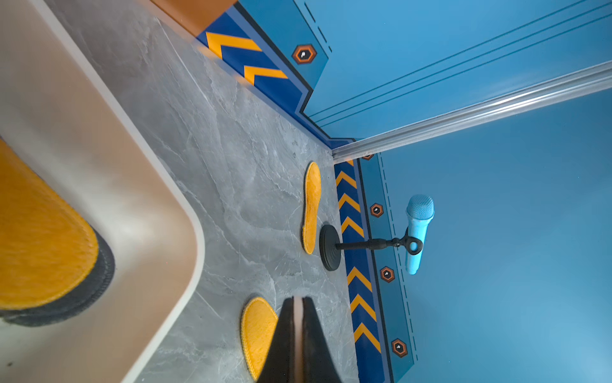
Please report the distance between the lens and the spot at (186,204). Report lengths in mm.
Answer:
184 millimetres
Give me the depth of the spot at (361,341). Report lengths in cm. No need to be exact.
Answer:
70 centimetres
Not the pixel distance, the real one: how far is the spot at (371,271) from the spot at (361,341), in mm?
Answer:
210 millimetres
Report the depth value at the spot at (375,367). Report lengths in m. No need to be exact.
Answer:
0.67 metres
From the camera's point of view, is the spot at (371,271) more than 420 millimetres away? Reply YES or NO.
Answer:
YES
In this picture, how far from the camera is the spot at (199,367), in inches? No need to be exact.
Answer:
9 inches
